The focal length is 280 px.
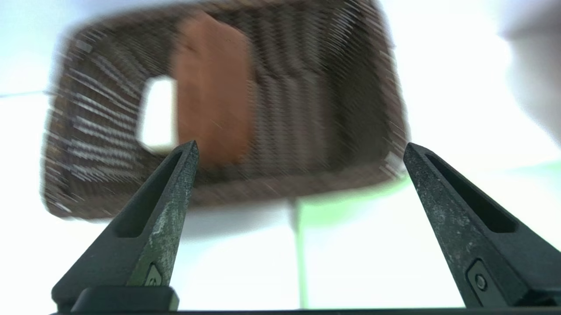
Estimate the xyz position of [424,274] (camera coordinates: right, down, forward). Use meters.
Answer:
(0.137, 0.110, 0.265)

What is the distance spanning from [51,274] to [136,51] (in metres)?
0.26

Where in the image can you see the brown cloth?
[212,82]

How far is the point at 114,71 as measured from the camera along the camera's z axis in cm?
30.5

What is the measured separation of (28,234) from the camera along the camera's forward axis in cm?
32.0

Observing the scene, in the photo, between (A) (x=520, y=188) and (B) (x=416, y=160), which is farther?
(A) (x=520, y=188)

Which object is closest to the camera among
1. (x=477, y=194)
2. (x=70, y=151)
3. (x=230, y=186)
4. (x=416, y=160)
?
(x=477, y=194)

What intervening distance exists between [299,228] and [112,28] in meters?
0.27

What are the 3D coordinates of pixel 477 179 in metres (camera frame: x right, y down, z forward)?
(0.206, 0.021, 0.292)

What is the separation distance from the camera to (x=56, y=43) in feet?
1.03

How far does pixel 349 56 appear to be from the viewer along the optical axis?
292mm

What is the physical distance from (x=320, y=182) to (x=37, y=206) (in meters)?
0.34

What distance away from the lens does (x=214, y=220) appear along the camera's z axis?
30.5 centimetres

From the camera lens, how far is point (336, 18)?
285 mm

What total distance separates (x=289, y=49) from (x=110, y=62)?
195mm

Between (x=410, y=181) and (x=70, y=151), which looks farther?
(x=410, y=181)

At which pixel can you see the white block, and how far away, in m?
(159, 111), 0.311 m

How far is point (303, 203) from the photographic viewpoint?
0.975ft

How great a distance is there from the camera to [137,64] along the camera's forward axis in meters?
0.32
